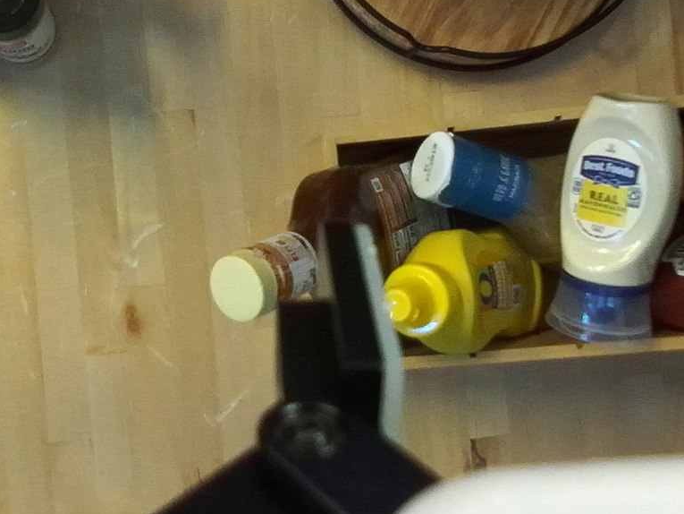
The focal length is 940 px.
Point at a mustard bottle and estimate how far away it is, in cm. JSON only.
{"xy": [463, 293], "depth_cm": 52.2}
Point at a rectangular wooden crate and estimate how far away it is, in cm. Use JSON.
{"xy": [535, 132], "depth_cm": 57.0}
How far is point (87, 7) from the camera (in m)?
0.62
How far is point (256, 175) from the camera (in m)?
0.63
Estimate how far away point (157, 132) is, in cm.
62.0
